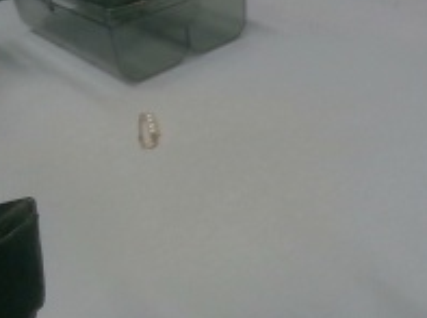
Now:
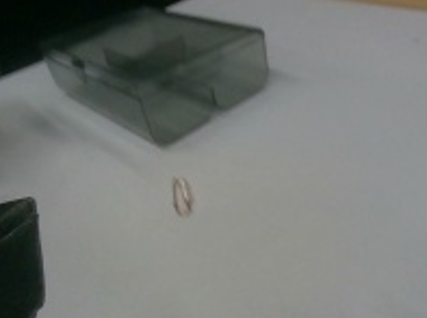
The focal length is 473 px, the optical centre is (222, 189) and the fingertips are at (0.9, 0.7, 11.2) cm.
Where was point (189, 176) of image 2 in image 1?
[157, 113]
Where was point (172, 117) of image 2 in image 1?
[143, 56]
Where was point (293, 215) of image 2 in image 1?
[265, 154]
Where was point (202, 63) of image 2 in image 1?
[178, 2]
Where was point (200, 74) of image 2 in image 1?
[176, 14]
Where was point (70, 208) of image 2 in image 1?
[27, 137]
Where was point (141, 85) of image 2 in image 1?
[113, 16]
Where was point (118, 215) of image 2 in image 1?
[78, 145]
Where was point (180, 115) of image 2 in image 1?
[152, 55]
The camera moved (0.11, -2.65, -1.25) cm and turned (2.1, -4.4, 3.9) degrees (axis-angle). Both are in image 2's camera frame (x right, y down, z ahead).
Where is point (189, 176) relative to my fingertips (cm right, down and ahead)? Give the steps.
Same point in image 1: (157, 113)
Lens distortion: small
With the camera's turn undone = (157, 113) rotated by (-2.1, 4.4, -3.9) degrees = (190, 135)
Shift in y = 135 - 176 = -41 px
Pixels from centre = 135 - 189 = -54 px
Depth = (focal length * move down - pixels from centre * move ahead) / shift = (473 * (-2.65) - (-54) * (-1.25)) / (-41) = (-1253.45 - 67.5) / (-41) = -1320.95 / (-41) = 32.2 cm
Right of the camera = (x - centre x) * depth / focal length = (189 - 222) * 32.2 / 473 = -2.2 cm
Down from the camera = (y - centre y) * depth / focal length = (176 - 189) * 32.2 / 473 = -0.9 cm
From the fingertips = (right, down, depth) - fingertips = (-2.2, -0.9, 32.2) - (0.9, 0.7, 11.2) = (-3.1, -1.6, 21.0) cm
Would the fingertips close on that exact spot? no
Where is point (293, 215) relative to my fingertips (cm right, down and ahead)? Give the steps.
Same point in image 1: (265, 154)
Lens distortion: small
With the camera's turn undone = (265, 154) rotated by (-2.1, 4.4, -3.9) degrees = (300, 167)
Shift in y = 167 - 215 = -48 px
Pixels from centre = 167 - 189 = -22 px
Depth = (focal length * move down - pixels from centre * move ahead) / shift = (473 * (-2.65) - (-22) * (-1.25)) / (-48) = (-1253.45 - 27.5) / (-48) = -1280.95 / (-48) = 26.7 cm
Right of the camera = (x - centre x) * depth / focal length = (293 - 222) * 26.7 / 473 = 4.0 cm
Down from the camera = (y - centre y) * depth / focal length = (215 - 189) * 26.7 / 473 = 1.5 cm
From the fingertips = (right, down, depth) - fingertips = (4.0, 1.5, 26.7) - (0.9, 0.7, 11.2) = (3.1, 0.8, 15.5) cm
Would the fingertips close on that exact spot? no
